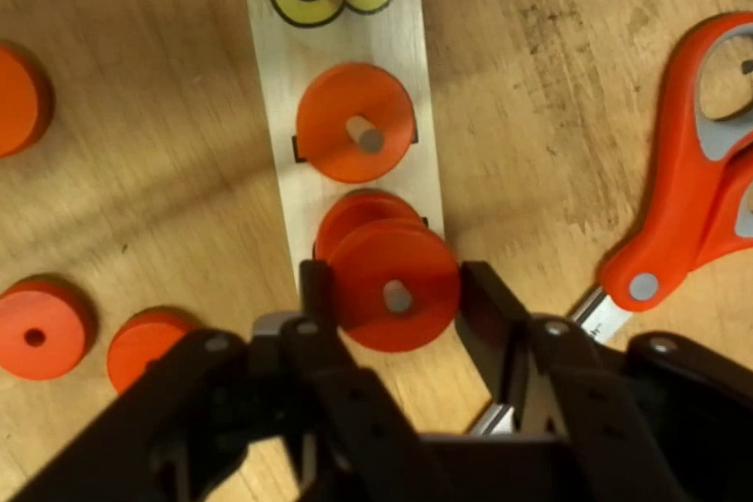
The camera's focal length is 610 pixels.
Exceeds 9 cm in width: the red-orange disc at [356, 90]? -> No.
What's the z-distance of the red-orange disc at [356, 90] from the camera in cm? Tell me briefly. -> Roughly 19.3 cm.
